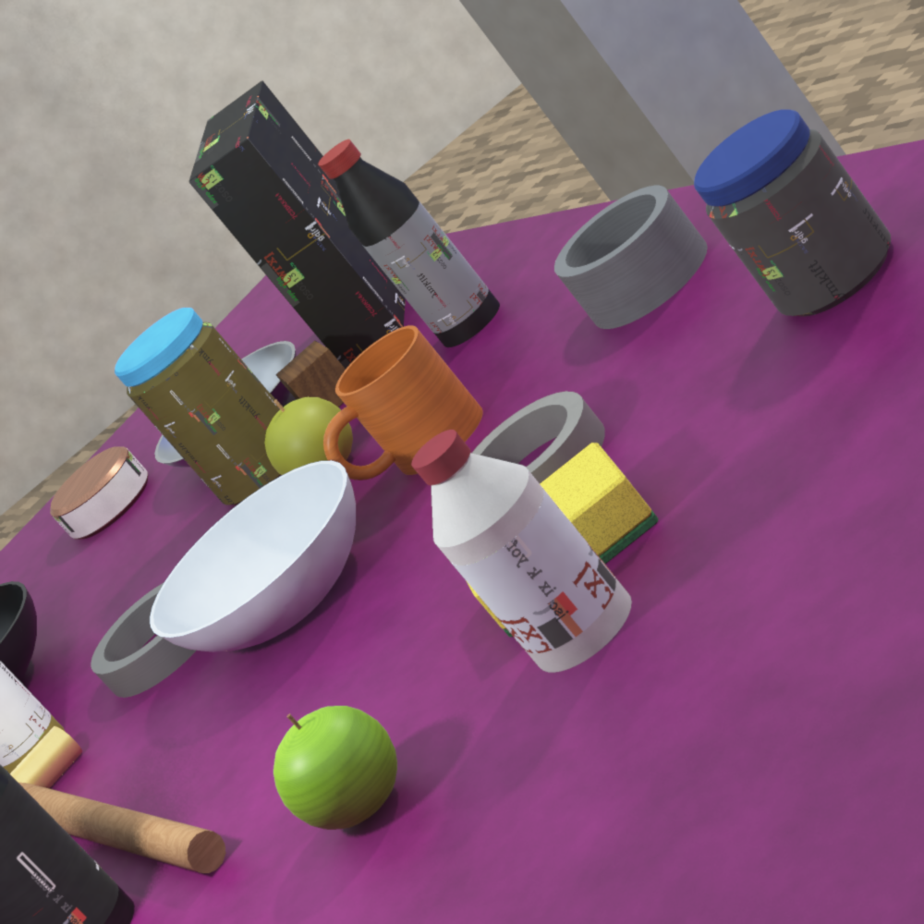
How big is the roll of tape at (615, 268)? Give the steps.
True size ≈ 9.4 cm
Edges: (576, 298), (686, 216)
Size in pixels = √((686 − 576)² + (298 − 216)²) = 137 px
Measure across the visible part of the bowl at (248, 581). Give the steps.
True size ≈ 15.5 cm
Edges: (183, 647), (349, 481)
Size in pixels = √((349 − 183)² + (647 − 481)²) = 235 px
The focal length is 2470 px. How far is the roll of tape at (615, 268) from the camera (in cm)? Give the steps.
Depth = focal length × true size ÷ size in pixels = 2470 × 9.4 ÷ 137 = 169.5 cm
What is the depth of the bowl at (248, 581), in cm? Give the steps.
Depth = focal length × true size ÷ size in pixels = 2470 × 15.5 ÷ 235 = 162.9 cm
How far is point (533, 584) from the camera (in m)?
1.327
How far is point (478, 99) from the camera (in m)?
4.747
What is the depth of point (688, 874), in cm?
112.4
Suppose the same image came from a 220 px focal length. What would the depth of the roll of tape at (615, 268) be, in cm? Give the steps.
Depth = focal length × true size ÷ size in pixels = 220 × 9.4 ÷ 137 = 15.1 cm
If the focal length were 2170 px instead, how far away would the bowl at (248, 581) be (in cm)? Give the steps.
Depth = focal length × true size ÷ size in pixels = 2170 × 15.5 ÷ 235 = 143.1 cm
